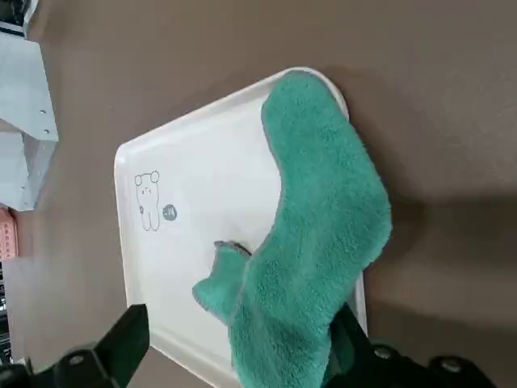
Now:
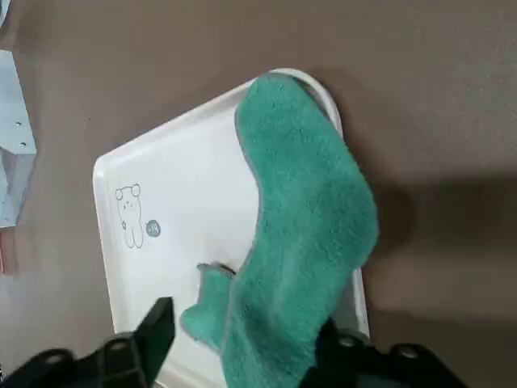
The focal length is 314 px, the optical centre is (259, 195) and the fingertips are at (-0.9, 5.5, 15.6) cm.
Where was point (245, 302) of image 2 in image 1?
[260, 280]
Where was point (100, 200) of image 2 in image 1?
[120, 185]
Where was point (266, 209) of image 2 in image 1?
[287, 198]
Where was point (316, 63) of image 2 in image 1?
[328, 62]
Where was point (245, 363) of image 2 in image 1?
[254, 335]
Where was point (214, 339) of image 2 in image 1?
[224, 310]
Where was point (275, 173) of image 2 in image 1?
[297, 166]
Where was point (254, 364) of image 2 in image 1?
[265, 337]
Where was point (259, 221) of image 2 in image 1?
[280, 208]
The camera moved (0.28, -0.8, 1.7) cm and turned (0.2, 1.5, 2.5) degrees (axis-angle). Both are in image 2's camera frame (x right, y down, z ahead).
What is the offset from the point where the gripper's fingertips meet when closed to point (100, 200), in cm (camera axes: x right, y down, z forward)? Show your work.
Match in image 1: (120, 185)
Lens distortion: small
Corrected for the turn = (120, 185) rotated by (-0.2, -1.5, -2.5) degrees = (110, 192)
Disparity in x = 110 − 100 = 10 px
Pixels from centre = 110 − 259 = -149 px
Depth = (focal length × move right − pixels from centre × move ahead) / disparity = (314 × 0.28 − (-149) × 1.7) / 10 = (87.92 − (-253.3)) / 10 = 341.22 / 10 = 34.1 cm
Right of the camera = (x − centre x) × depth / focal length = (100 − 259) × 34.1 / 314 = -17.3 cm
Down from the camera = (y − centre y) × depth / focal length = (200 − 195) × 34.1 / 314 = 0.5 cm
Offset = (right, down, depth) − fingertips = (-17.3, 0.5, 34.1) − (-0.9, 5.5, 15.6) = (-16.4, -5.0, 18.5) cm
Would closing now pinch that exact spot? no
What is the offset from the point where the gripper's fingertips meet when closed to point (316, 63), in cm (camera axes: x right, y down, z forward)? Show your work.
Match in image 1: (328, 62)
Lens distortion: small
Corrected for the turn = (328, 62) rotated by (-0.2, -1.5, -2.5) degrees = (314, 61)
Disparity in x = 314 − 316 = -2 px, too small to triangulate
Depth ≈ 15.2 cm
Right of the camera = (x − centre x) × depth / focal length = (316 − 259) × 15.2 / 314 = 2.8 cm
Down from the camera = (y − centre y) × depth / focal length = (63 − 195) × 15.2 / 314 = -6.4 cm
Offset = (right, down, depth) − fingertips = (2.8, -6.4, 15.2) − (-0.9, 5.5, 15.6) = (3.7, -11.9, -0.4) cm
Would closing now pinch that exact spot? no
